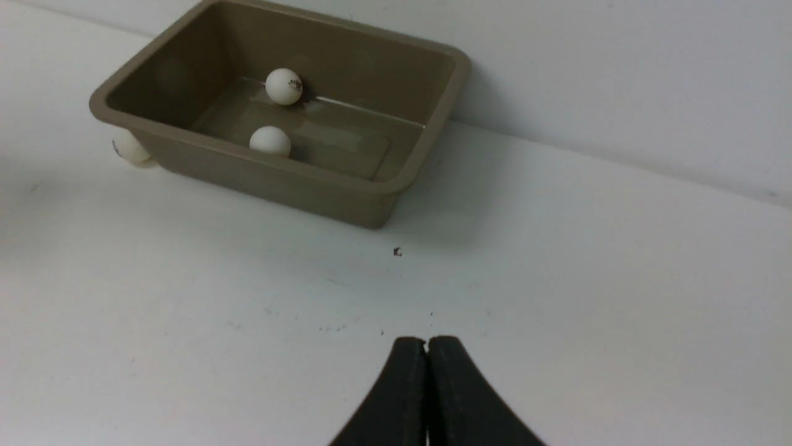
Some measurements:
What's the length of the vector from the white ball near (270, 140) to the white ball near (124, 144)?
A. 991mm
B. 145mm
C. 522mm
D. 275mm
B. 145mm
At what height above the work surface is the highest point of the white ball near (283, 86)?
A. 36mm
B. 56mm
A. 36mm
